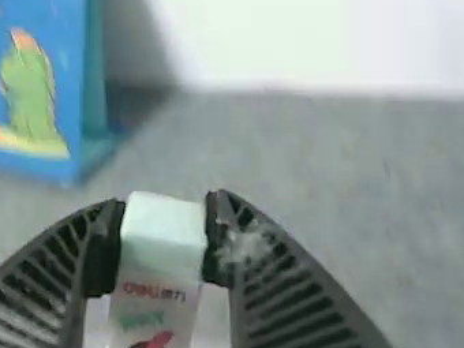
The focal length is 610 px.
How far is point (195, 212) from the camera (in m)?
0.124
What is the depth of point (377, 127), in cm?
47.6
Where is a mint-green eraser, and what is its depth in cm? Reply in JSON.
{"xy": [158, 246], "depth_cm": 11.5}
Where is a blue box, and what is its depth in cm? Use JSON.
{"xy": [29, 25], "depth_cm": 55.8}
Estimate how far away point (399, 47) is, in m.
0.480
